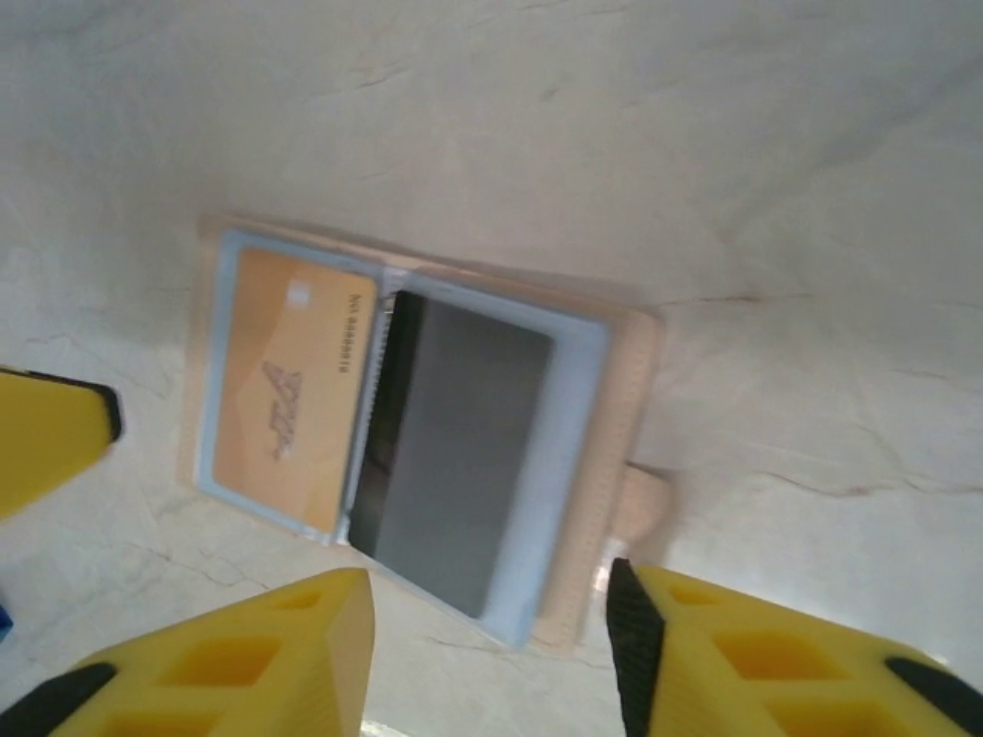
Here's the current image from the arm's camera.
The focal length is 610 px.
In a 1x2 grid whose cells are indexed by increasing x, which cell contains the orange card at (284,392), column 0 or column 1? Column 0
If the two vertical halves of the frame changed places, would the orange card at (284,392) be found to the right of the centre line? Yes
